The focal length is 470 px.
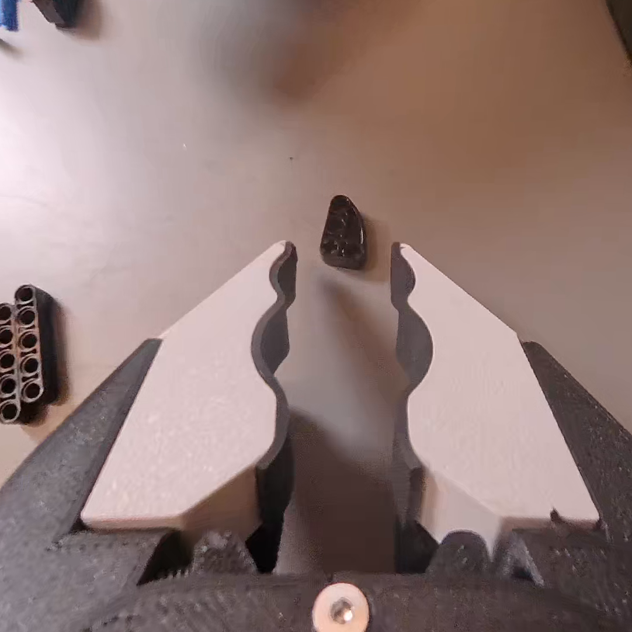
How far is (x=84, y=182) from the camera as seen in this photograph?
179 mm

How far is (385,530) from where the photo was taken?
14.2 cm

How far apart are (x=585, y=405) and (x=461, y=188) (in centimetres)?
10.8

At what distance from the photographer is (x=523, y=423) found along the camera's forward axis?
7.6 centimetres

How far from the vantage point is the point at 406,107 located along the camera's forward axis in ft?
0.578

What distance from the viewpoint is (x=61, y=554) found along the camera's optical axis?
6.3cm

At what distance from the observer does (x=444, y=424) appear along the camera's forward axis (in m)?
0.077

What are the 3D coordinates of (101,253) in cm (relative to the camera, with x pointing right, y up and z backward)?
(-7.5, 2.3, -17.1)

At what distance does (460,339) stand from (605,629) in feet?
0.174

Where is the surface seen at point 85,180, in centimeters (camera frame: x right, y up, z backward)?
(-8.5, 5.1, -17.9)

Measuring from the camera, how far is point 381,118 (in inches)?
6.93

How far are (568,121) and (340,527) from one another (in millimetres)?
165

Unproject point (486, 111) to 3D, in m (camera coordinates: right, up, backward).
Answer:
(0.066, 0.079, -0.173)

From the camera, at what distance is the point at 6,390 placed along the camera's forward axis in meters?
0.157

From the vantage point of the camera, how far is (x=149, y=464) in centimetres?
7.3
